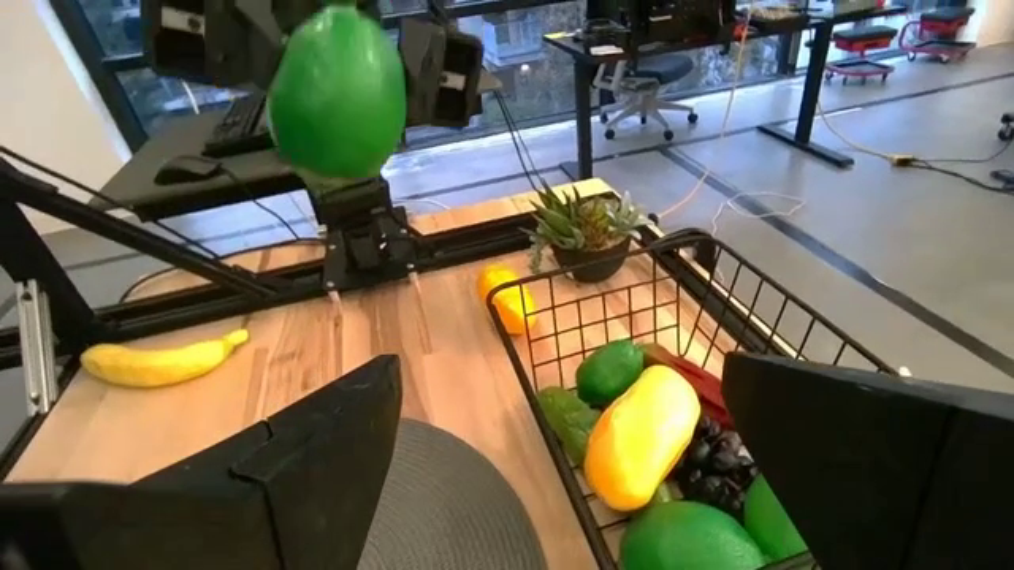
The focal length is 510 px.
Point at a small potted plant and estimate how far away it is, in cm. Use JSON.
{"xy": [587, 228], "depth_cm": 59.7}
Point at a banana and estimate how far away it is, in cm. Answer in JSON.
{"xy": [129, 366], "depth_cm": 56.2}
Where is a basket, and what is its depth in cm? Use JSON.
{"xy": [688, 300], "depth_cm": 59.2}
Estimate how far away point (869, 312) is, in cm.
184.2
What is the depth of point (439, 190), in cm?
302.3
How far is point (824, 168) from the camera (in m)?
2.838
